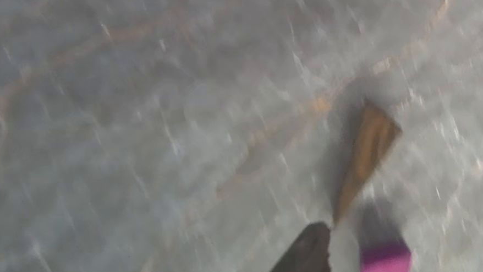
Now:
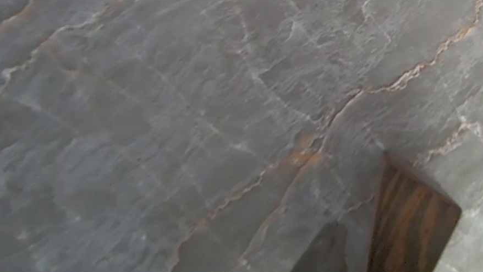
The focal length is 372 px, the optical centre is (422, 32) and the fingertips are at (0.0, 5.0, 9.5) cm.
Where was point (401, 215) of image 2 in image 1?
[371, 125]
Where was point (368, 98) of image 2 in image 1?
[358, 75]
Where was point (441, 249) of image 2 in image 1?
[389, 146]
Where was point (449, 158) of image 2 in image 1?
[401, 111]
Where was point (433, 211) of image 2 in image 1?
[387, 127]
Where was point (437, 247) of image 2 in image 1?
[387, 145]
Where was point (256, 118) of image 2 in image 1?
[294, 80]
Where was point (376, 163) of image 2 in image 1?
[359, 112]
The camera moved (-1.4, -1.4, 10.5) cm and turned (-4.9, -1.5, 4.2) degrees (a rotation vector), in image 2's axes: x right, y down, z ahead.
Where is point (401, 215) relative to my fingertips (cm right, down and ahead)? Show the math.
Same point in image 1: (371, 125)
Lens distortion: small
Corrected for the turn = (371, 125) rotated by (4.9, 1.5, -4.2) degrees = (387, 95)
Disparity in y = 95 − 215 = -120 px
Pixels from centre = 95 − 32 = 63 px
Depth = (focal length × move down − pixels from centre × move ahead) / disparity = (372 × (-1.4) − 63 × 10.5) / (-120) = (-520.8 − 661.5) / (-120) = -1182.3 / (-120) = 9.9 cm
Right of the camera ≈ -0.6 cm
Down from the camera ≈ 4.5 cm
From the fingertips = (right, down, depth) − fingertips = (-0.6, 4.5, 9.9) − (0.0, 5.0, 9.5) = (-0.6, -0.5, 0.4) cm
Between the fingers? maybe
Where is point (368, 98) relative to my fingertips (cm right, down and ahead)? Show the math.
Same point in image 1: (358, 75)
Lens distortion: small
Corrected for the turn = (358, 75) rotated by (4.9, 1.5, -4.2) degrees = (370, 47)
Disparity in y = 47 − 98 = -51 px
Pixels from centre = 47 − 32 = 15 px
Depth = (focal length × move down − pixels from centre × move ahead) / disparity = (372 × (-1.4) − 15 × 10.5) / (-51) = (-520.8 − 157.5) / (-51) = -678.3 / (-51) = 13.3 cm
Right of the camera ≈ -1.9 cm
Down from the camera ≈ 2.2 cm
From the fingertips = (right, down, depth) − fingertips = (-1.9, 2.2, 13.3) − (0.0, 5.0, 9.5) = (-1.9, -2.8, 3.8) cm
Between the fingers? no
